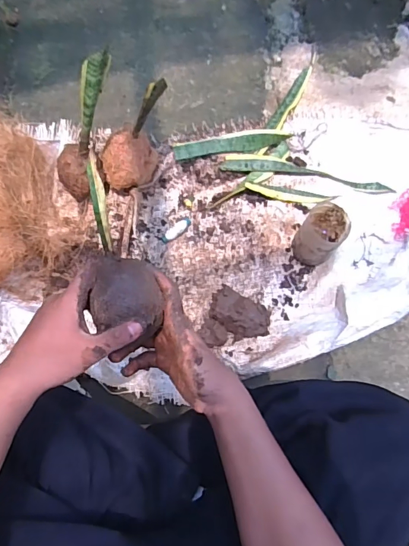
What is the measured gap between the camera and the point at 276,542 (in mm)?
355

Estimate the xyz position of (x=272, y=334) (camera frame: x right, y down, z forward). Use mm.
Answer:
(111, 103, 689)

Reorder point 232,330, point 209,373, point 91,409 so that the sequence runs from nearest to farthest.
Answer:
point 209,373 → point 91,409 → point 232,330

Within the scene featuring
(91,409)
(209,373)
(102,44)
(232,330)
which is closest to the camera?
(209,373)

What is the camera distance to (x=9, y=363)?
0.35 metres

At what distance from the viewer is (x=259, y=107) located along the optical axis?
32.23 inches

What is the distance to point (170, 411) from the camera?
2.122 ft

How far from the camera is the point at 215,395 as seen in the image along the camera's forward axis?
1.292 feet

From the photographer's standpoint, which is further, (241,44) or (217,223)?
(241,44)

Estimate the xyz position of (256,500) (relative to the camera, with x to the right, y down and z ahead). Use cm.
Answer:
(4.8, 21.0, 37.2)

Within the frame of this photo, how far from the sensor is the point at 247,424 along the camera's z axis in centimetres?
39.5

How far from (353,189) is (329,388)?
1.394ft

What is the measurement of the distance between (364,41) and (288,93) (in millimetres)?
190

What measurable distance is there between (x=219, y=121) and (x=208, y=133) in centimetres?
4.1

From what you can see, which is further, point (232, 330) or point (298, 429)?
point (232, 330)

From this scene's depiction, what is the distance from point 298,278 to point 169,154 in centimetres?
31.9

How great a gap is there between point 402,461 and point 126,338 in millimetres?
313

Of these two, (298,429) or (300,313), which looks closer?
(298,429)

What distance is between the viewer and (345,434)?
422 mm

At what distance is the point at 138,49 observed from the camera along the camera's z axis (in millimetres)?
852

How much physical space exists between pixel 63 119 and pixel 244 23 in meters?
0.41

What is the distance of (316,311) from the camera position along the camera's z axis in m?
0.71

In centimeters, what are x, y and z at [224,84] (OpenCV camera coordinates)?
(3.6, -36.1, 83.4)
